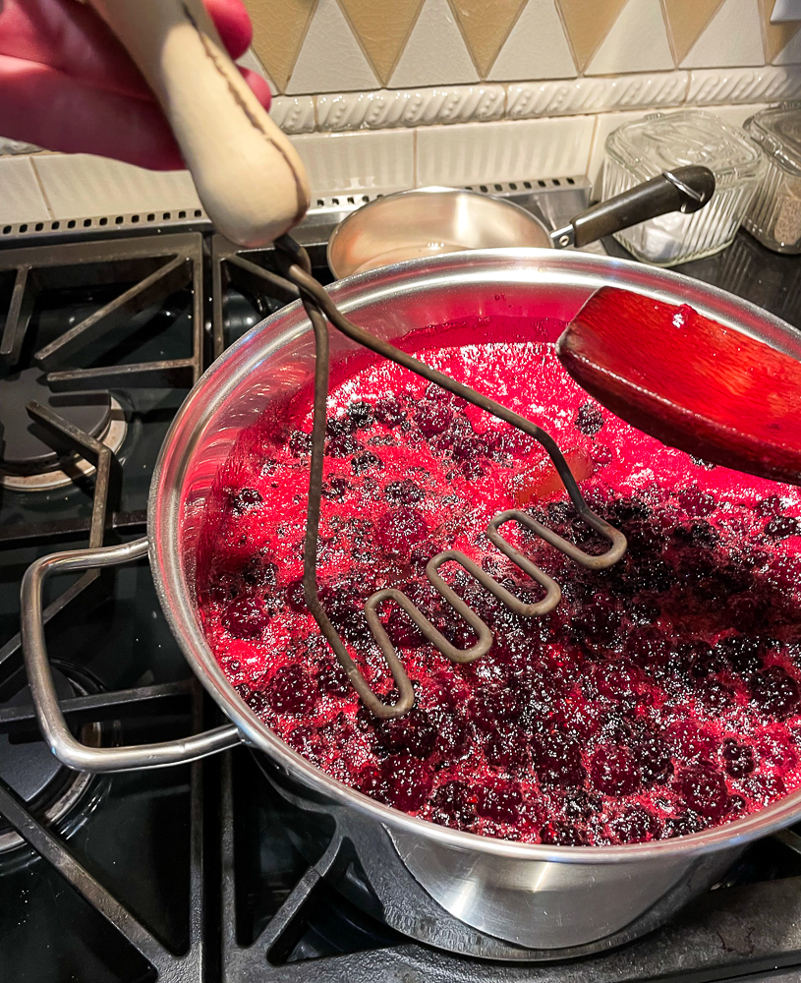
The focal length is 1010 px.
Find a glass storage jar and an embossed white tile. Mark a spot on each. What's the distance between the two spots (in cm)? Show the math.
Glass storage jar: at (671, 152), depth ≈ 80.1 cm
Embossed white tile: at (409, 108), depth ≈ 81.5 cm
Gap across the image ≈ 21.2 cm
Depth gap = 81.5 - 80.1 = 1.4 cm
Distance = √(gap across the image² + depth gap²) = √(21.2² + 1.4²) = 21.2 cm
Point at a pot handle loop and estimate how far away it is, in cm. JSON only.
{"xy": [48, 690], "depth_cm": 49.6}
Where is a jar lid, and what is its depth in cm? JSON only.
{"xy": [685, 146], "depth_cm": 80.2}
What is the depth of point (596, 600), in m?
0.61
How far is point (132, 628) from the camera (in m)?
0.64
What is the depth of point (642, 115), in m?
0.85
